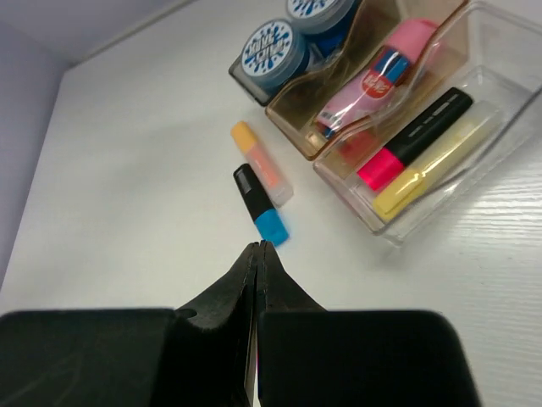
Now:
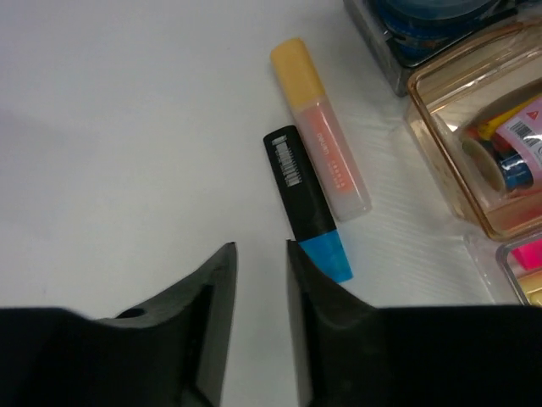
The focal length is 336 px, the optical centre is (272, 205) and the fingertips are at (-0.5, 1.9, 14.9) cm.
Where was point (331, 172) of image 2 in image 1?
[264, 177]
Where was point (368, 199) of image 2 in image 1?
[291, 188]
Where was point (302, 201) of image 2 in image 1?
[252, 198]
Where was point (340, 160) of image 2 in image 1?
[268, 170]
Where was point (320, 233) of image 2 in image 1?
[263, 212]
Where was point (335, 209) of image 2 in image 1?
[272, 198]
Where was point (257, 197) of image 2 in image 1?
[234, 209]
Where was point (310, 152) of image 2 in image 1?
[256, 173]
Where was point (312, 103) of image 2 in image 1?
[250, 146]
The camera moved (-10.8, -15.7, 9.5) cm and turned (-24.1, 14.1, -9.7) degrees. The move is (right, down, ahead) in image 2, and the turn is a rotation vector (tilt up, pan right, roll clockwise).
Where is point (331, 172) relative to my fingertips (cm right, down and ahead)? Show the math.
In image 1: (264, 177)
Lens distortion: small
With the camera's turn undone = (264, 177) rotated by (24.1, -14.1, 9.7) degrees = (190, 6)
Disparity in y = 6 - 172 = -166 px
Pixels from centre = 6 - 205 = -199 px
Depth = (focal length * move down - pixels from centre * move ahead) / disparity = (336 * (-15.7) - (-199) * 9.5) / (-166) = (-5275.2 - (-1890.5)) / (-166) = -3384.7 / (-166) = 20.4 cm
Right of the camera = (x - centre x) * depth / focal length = (331 - 272) * 20.4 / 336 = 3.6 cm
Down from the camera = (y - centre y) * depth / focal length = (172 - 205) * 20.4 / 336 = -2.0 cm
From the fingertips = (right, down, depth) - fingertips = (3.6, -2.0, 20.4) - (-0.5, 1.9, 14.9) = (4.1, -3.9, 5.5) cm
Between the fingers? no
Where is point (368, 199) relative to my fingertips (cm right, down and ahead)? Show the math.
In image 1: (291, 188)
Lens distortion: small
With the camera's turn undone = (291, 188) rotated by (24.1, -14.1, 9.7) degrees = (220, 29)
Disparity in y = 29 - 199 = -170 px
Pixels from centre = 29 - 205 = -176 px
Depth = (focal length * move down - pixels from centre * move ahead) / disparity = (336 * (-15.7) - (-176) * 9.5) / (-170) = (-5275.2 - (-1672)) / (-170) = -3603.2 / (-170) = 21.2 cm
Right of the camera = (x - centre x) * depth / focal length = (368 - 272) * 21.2 / 336 = 6.1 cm
Down from the camera = (y - centre y) * depth / focal length = (199 - 205) * 21.2 / 336 = -0.4 cm
From the fingertips = (right, down, depth) - fingertips = (6.1, -0.4, 21.2) - (-0.5, 1.9, 14.9) = (6.6, -2.3, 6.3) cm
Between the fingers? no
